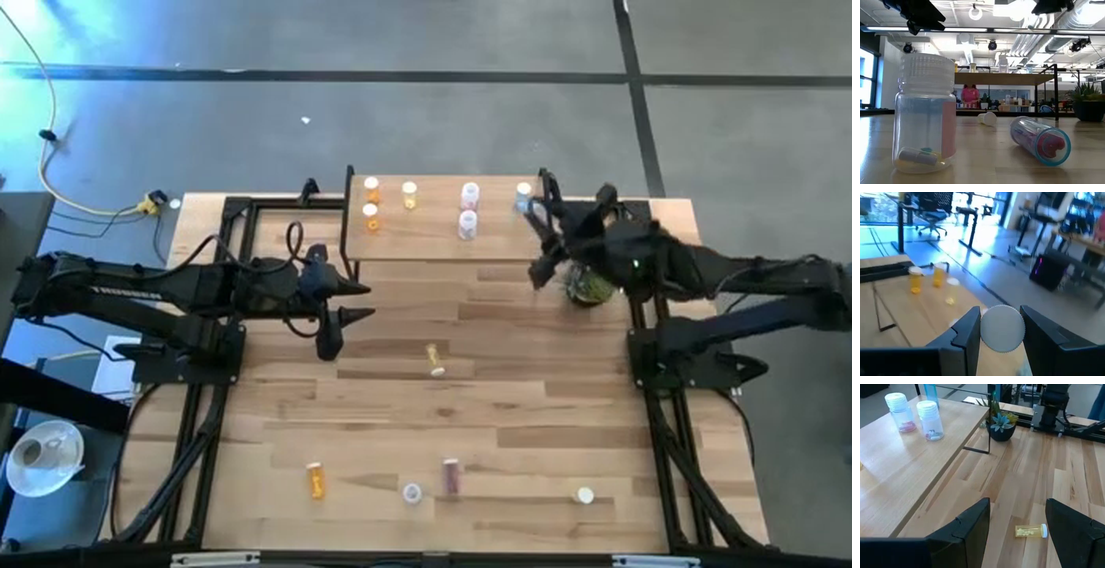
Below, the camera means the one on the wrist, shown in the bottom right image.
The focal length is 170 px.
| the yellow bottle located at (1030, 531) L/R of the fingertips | Right. |
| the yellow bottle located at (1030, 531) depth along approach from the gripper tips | 19.5 cm. |
